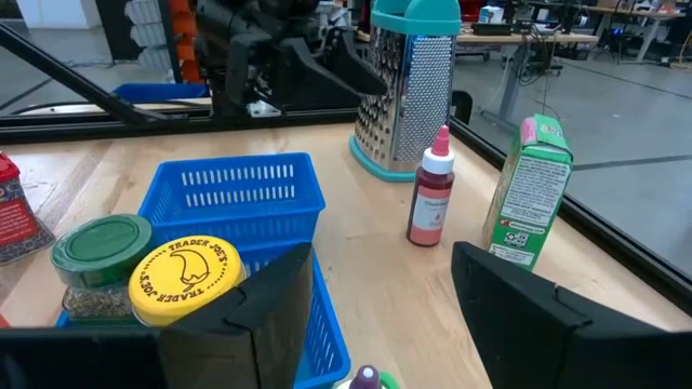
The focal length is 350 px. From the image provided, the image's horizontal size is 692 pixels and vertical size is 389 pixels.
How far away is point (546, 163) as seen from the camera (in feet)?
0.84

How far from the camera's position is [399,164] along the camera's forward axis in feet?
1.48

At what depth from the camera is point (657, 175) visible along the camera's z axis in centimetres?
224.1

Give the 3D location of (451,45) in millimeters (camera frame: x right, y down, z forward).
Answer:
(116, -174, 395)

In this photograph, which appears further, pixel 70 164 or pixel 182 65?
pixel 182 65

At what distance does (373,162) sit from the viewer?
0.47 m

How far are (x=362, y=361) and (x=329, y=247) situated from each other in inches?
4.83

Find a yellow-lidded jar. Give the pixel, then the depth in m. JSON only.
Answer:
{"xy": [186, 275], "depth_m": 0.158}

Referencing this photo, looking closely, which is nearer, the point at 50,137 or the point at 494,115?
the point at 50,137

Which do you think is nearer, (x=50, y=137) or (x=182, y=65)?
(x=50, y=137)

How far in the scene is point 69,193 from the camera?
15.89 inches

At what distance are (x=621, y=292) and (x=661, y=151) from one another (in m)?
3.04

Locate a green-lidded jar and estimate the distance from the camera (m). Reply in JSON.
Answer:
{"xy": [103, 243], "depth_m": 0.173}

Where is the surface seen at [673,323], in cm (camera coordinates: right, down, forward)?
(26.0, 10.0, 27.7)

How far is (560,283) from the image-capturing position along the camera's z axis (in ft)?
1.02

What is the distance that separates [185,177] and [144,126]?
0.803 feet

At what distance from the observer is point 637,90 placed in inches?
152.63

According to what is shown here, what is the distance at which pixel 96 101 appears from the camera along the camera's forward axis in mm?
506

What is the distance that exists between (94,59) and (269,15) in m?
4.07
